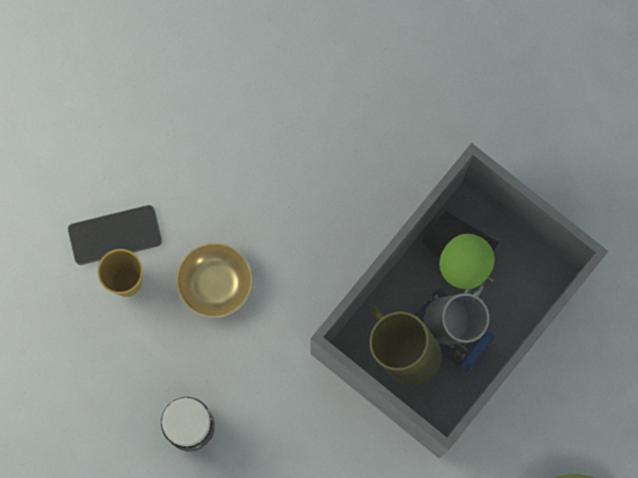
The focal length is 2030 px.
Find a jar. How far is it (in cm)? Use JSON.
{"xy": [187, 424], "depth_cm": 306.8}
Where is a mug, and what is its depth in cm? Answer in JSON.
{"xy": [405, 348], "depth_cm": 308.9}
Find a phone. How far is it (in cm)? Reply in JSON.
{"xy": [115, 234], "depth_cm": 321.7}
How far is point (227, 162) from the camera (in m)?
3.25
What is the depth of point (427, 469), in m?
3.17
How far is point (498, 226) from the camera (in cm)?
322.7
